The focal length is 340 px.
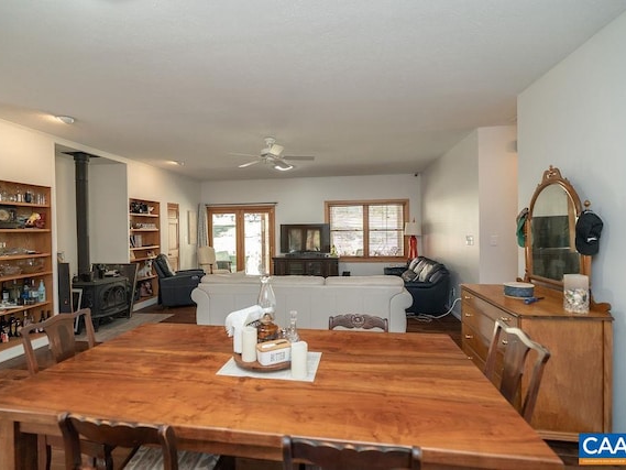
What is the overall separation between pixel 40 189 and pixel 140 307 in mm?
2732

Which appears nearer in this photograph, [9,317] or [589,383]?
[589,383]

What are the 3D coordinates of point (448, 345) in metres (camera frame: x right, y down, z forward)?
(0.72, 0.59, 1.86)

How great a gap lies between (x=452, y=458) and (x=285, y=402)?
1.86 ft

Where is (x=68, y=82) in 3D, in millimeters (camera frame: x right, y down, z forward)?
(-2045, -1279, 2803)

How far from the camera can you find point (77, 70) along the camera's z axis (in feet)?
8.58

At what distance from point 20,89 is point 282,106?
2328 millimetres

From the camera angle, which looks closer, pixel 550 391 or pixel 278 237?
pixel 550 391

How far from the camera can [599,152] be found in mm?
2354

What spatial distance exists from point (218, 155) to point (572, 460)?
5.54 meters

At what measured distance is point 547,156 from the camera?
2944mm

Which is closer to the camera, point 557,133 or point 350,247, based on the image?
point 557,133

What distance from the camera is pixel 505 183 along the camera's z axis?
4.32m

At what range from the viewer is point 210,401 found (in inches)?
49.6

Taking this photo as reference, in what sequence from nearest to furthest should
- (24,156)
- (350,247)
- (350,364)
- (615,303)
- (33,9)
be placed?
(350,364) → (33,9) → (615,303) → (24,156) → (350,247)

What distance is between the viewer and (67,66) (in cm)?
254

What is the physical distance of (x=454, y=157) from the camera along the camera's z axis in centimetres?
539

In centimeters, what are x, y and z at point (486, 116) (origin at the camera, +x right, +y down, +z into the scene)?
(197, -135, 396)

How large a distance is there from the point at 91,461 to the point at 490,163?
4.70m

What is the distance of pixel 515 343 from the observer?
1.56 metres

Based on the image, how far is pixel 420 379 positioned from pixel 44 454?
1.76 metres

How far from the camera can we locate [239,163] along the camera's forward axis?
21.0 ft

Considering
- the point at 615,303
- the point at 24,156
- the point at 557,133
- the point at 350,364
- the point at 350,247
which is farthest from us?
the point at 350,247
